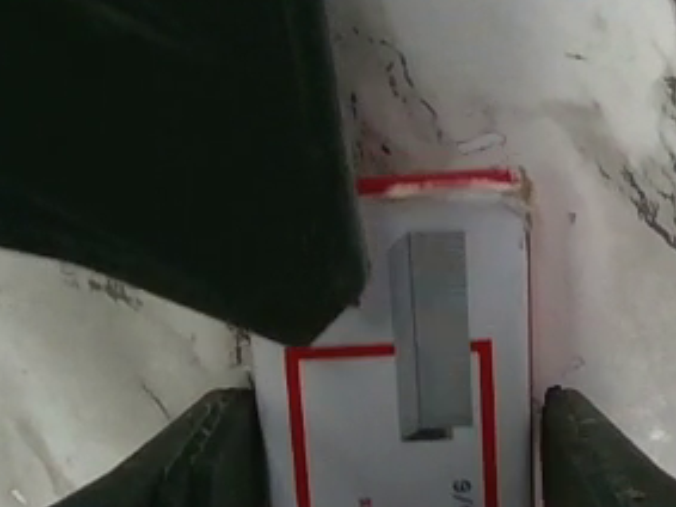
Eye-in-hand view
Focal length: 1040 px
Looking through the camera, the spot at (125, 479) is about 10.7 cm away.
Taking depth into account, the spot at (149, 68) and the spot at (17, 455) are 8.8 cm apart.
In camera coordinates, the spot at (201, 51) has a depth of 9.2 cm.
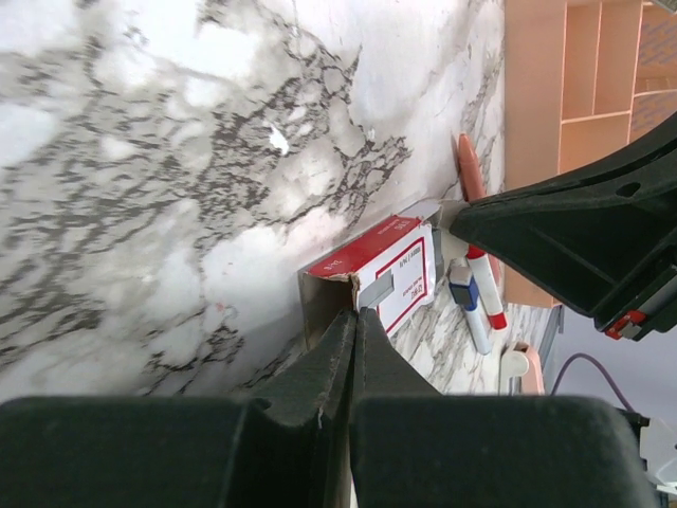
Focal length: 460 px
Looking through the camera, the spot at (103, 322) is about 9.5 cm away.
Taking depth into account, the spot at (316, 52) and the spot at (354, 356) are 9.6 cm apart.
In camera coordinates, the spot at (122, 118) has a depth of 9.4 cm.
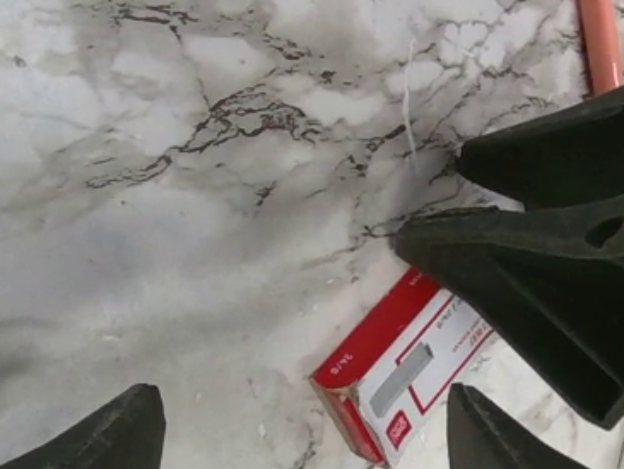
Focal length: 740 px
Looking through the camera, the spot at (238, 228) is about 19.2 cm away.
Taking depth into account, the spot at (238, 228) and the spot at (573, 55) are 16.0 cm apart.
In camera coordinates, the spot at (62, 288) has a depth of 16.3 cm.
